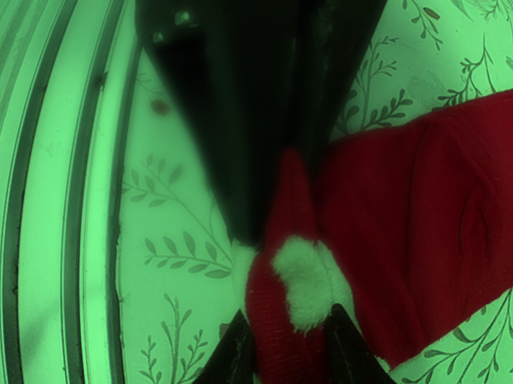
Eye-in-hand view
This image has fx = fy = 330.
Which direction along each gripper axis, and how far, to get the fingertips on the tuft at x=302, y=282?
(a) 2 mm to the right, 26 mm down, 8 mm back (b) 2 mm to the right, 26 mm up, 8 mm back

(b) 2 mm to the right, 26 mm up, 8 mm back

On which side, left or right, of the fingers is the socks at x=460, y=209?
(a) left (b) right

(b) right

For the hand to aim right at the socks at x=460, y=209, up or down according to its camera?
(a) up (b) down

(a) up

